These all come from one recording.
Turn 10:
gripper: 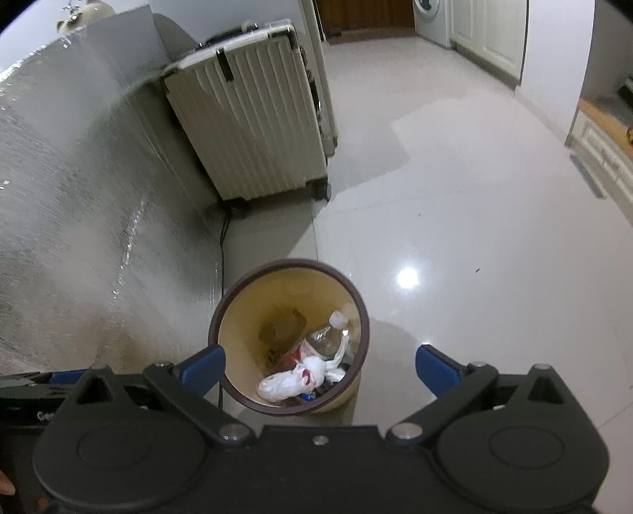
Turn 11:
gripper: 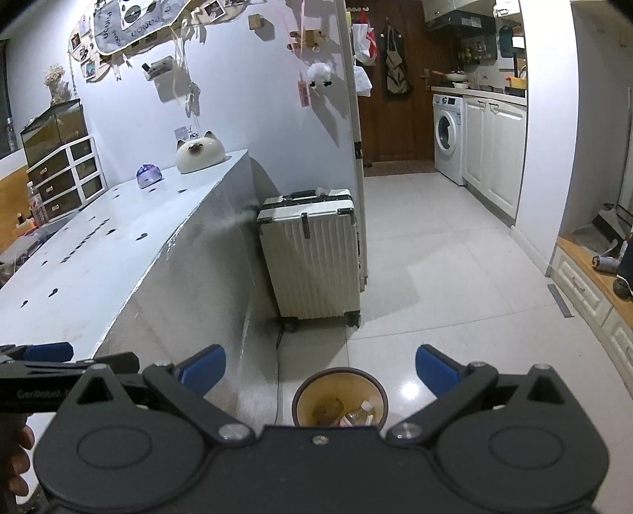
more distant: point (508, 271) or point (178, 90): point (508, 271)
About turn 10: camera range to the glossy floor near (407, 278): 72 cm
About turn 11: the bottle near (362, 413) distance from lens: 79 cm
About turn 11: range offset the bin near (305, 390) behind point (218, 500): 72 cm
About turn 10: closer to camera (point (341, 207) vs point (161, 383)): point (161, 383)
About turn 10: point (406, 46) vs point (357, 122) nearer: point (357, 122)
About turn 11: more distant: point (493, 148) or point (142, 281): point (493, 148)
